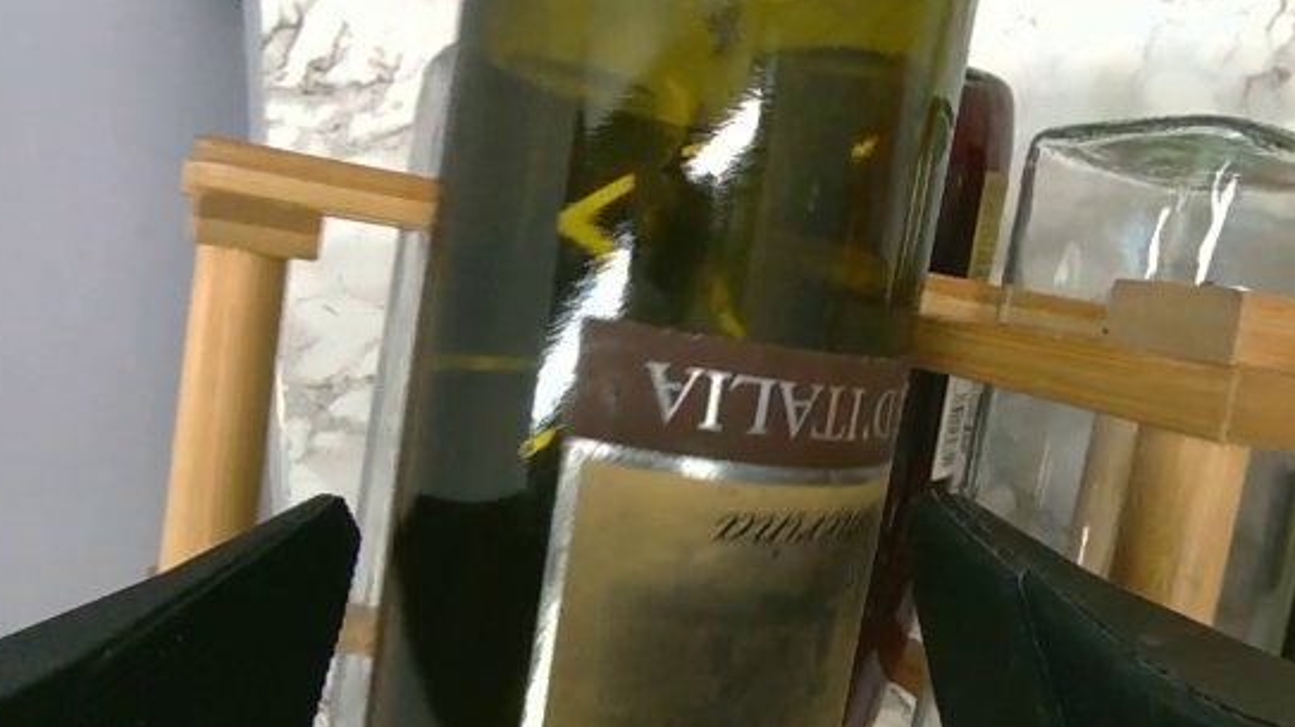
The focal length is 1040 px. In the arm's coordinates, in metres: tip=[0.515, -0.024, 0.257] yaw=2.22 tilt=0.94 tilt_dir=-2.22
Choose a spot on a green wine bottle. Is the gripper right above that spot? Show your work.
Green wine bottle: pixel (709, 277)
Where the gripper would land: (630, 517)
Offset right in the image ~ 0.019 m
Offset up in the image ~ 0.031 m
Image right, in the arm's axes = (cos(yaw), sin(yaw)) = (cos(2.22), sin(2.22)) = (-0.605, 0.797)
Image up, in the arm's axes = (-sin(yaw), cos(yaw)) = (-0.797, -0.605)
Move = offset right * image right + offset up * image up = 0.019 * (-0.605, 0.797) + 0.031 * (-0.797, -0.605) = (-0.036, -0.004) m
Target = tip + move = (0.515, -0.024) + (-0.036, -0.004) = (0.479, -0.028) m
Distance to move = sqrt((-0.036)**2 + (-0.004)**2) = 0.036 m
Lined up (within 0.02 m)? 0.036 >= 0.02, so no
